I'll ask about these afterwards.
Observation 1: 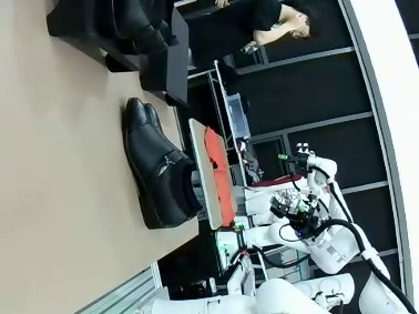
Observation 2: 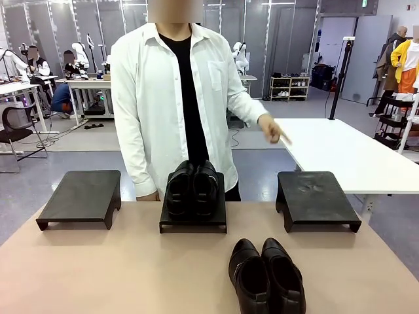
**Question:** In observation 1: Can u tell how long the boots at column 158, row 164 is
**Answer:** 27.0 cm

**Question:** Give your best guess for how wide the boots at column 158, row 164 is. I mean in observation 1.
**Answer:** 10.7 cm

